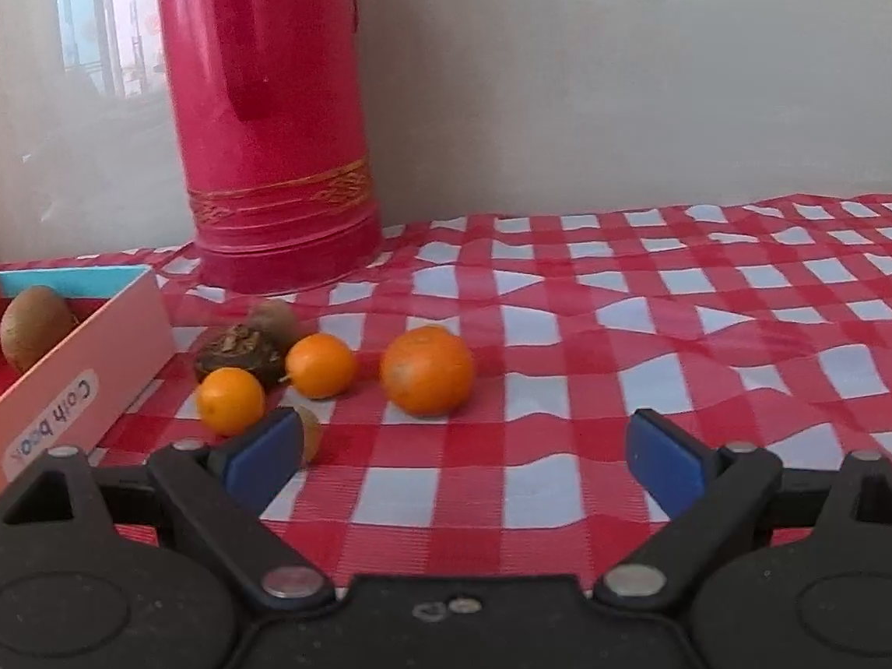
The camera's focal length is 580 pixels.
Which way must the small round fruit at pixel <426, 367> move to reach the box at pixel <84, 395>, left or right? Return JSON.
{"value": "left"}
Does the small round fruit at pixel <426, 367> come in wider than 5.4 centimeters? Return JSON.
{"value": false}
